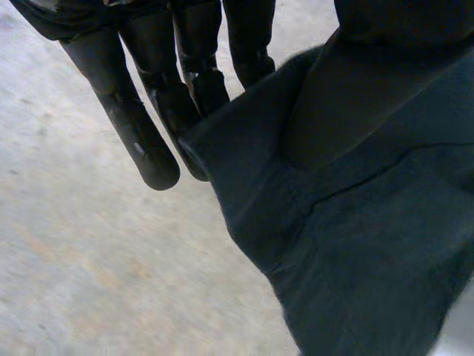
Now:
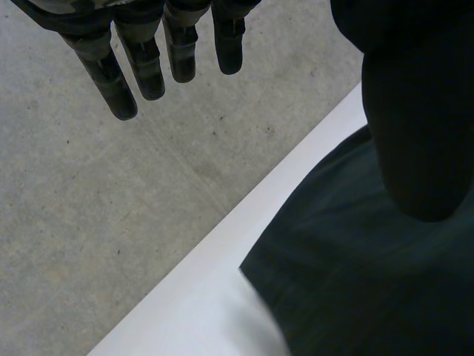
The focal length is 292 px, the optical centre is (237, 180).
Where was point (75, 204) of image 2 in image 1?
[217, 308]
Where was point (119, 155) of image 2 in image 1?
[246, 256]
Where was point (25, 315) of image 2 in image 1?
out of view
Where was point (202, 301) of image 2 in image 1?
out of view
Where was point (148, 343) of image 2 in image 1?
out of view
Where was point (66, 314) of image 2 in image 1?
out of view
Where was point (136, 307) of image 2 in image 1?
out of view
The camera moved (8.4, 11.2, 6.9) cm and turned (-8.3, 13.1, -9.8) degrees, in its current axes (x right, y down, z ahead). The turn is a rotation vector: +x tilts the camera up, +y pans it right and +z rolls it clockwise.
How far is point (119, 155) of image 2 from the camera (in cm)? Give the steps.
Same point in image 1: (246, 256)
Lens distortion: small
Without the rotation = (246, 256) rotated by (8.3, -13.1, 9.8) degrees = (170, 208)
Disparity in y = 208 - 155 = 53 px
Pixels from centre = 208 - 180 = 28 px
Depth = (focal length · move down - pixels from centre · move ahead) / disparity = (292 · 11.2 - 28 · 6.9) / 53 = (3270.4 - 193.2) / 53 = 3077.2 / 53 = 58.1 cm
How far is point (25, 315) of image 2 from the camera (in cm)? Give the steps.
Same point in image 1: out of view, so can't triangulate
Estimated depth ≈ 50.2 cm
